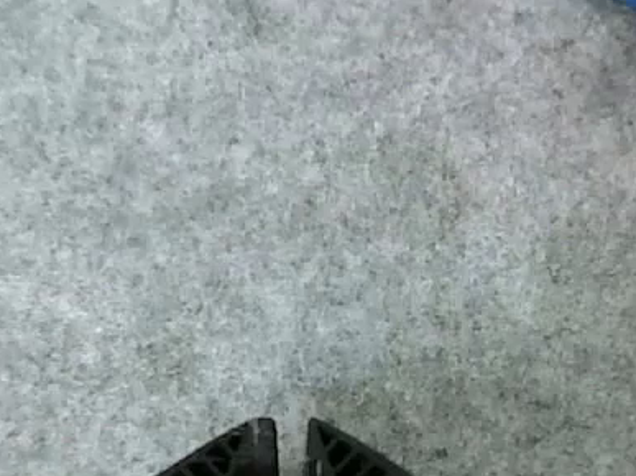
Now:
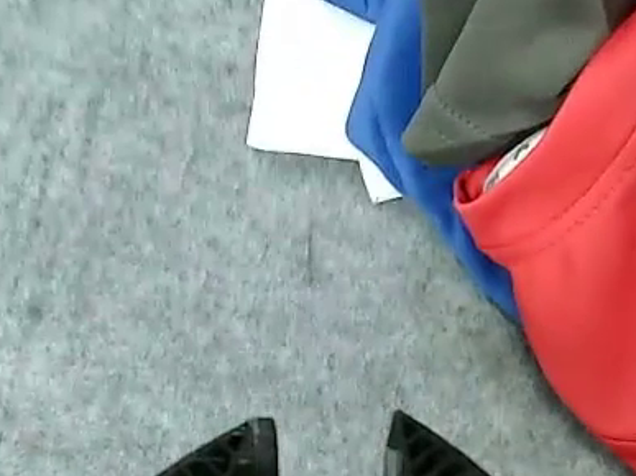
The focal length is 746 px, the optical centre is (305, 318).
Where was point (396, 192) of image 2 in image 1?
out of view
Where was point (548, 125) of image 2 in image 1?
out of view
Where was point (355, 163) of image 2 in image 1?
out of view
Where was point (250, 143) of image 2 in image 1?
out of view
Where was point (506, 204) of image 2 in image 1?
out of view
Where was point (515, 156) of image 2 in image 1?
out of view
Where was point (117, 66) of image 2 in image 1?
out of view
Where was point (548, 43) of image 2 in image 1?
out of view
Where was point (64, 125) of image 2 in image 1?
out of view
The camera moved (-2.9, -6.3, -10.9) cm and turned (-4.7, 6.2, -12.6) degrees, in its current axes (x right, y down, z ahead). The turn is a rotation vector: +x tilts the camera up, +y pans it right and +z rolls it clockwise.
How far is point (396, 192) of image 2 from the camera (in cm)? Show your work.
Same point in image 1: out of view, so can't triangulate
Depth ≈ 25.0 cm
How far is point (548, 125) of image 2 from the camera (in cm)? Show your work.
Same point in image 1: out of view, so can't triangulate
Depth ≈ 19.6 cm
